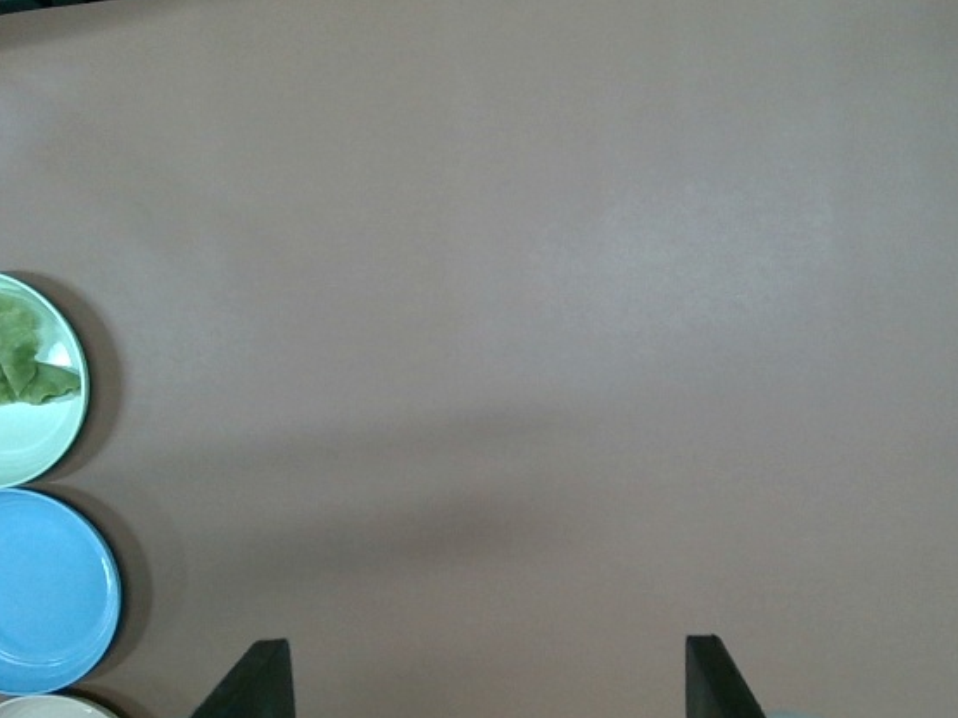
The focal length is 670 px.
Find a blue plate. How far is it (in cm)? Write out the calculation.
Pixel: (50, 582)
Opposite edges: (50, 497), (50, 691)
Size in the image = 691 - 497 = 194 px
Physical size ~ 18.4 cm
Distance from the camera = focal length * physical size / size in the image = 670 * 18.4 / 194 = 63.5 cm
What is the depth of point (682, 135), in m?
0.567
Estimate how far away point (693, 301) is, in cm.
57.9
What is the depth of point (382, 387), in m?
0.600
